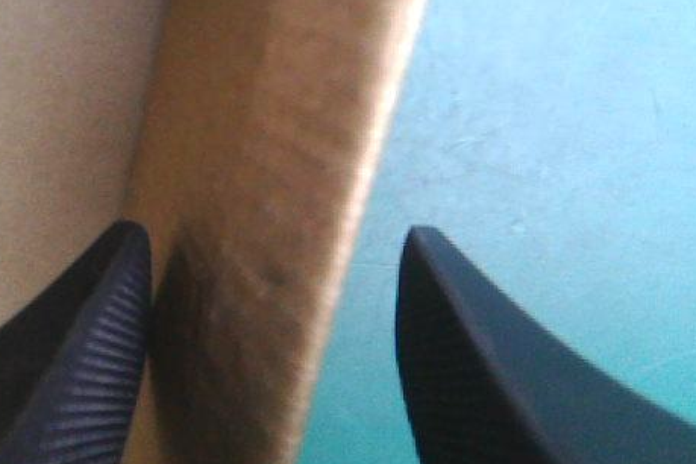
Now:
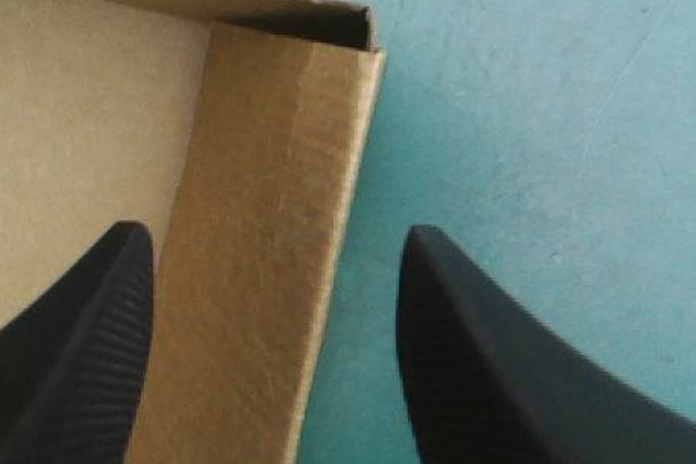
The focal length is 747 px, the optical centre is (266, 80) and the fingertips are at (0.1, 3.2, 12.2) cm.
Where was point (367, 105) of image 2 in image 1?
[402, 53]
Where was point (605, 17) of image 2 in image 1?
out of view
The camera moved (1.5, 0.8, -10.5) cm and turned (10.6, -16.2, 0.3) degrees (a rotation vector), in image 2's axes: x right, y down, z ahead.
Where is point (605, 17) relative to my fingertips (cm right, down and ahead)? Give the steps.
Match in image 1: out of view, so can't triangulate
Estimated depth: about 26.2 cm
Right of the camera = (x - centre x) * depth / focal length = (605 - 266) * 26.2 / 747 = 11.9 cm
Down from the camera = (y - centre y) * depth / focal length = (17 - 80) * 26.2 / 747 = -2.2 cm
Offset = (right, down, depth) - fingertips = (11.9, -2.2, 26.2) - (0.1, 3.2, 12.2) = (11.8, -5.4, 14.0) cm
Would closing now pinch that exact spot? no
